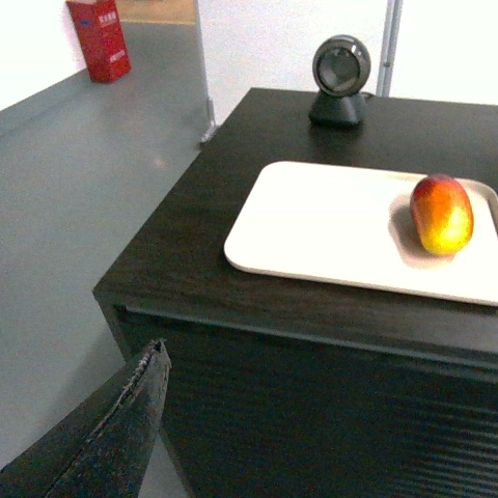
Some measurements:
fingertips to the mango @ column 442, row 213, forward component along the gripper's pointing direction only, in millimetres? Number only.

312

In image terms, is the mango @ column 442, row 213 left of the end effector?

no

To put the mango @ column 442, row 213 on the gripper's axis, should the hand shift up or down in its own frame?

down

